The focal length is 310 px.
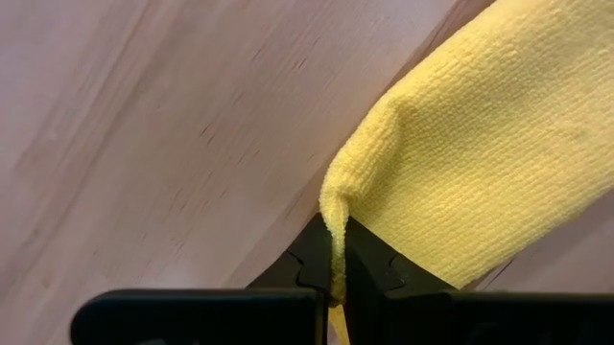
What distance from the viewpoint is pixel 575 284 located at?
0.142 meters

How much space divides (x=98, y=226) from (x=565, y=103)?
179 millimetres

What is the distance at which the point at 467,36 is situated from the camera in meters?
0.099

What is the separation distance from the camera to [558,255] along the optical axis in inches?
5.45

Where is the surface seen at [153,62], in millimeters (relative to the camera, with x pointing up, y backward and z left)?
(40, -109, 55)

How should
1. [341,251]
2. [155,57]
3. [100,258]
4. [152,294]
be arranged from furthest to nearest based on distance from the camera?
1. [100,258]
2. [155,57]
3. [341,251]
4. [152,294]

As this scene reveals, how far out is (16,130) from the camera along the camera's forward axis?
0.372 ft

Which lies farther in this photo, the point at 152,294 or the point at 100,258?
the point at 100,258

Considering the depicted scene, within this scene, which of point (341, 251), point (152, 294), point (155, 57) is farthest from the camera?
point (155, 57)

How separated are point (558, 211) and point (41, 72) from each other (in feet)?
0.619

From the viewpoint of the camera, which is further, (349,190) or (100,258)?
(100,258)

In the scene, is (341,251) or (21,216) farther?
(21,216)

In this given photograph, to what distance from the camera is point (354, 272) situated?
0.250 ft

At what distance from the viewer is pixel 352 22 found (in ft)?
0.355

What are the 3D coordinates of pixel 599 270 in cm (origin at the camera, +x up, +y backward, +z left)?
(-4.4, -14.2, -13.3)

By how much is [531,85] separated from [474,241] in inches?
2.20

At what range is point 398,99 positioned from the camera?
101 mm

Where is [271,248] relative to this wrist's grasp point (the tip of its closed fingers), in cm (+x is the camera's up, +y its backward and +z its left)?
(-1.2, -2.3, 2.6)

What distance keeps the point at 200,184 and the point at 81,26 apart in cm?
6.7

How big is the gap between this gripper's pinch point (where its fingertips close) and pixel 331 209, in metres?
0.013

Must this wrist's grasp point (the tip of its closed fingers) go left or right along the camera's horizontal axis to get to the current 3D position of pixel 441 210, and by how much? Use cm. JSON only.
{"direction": "right", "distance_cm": 3.8}

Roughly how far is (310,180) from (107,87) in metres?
0.081

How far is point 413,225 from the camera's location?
0.113 meters

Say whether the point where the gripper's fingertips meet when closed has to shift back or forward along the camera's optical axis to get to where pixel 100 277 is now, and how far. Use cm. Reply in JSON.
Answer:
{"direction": "forward", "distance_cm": 2.3}

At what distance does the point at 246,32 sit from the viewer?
10.8 centimetres

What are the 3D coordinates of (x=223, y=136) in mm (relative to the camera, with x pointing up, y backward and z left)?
(15, -118, 33)
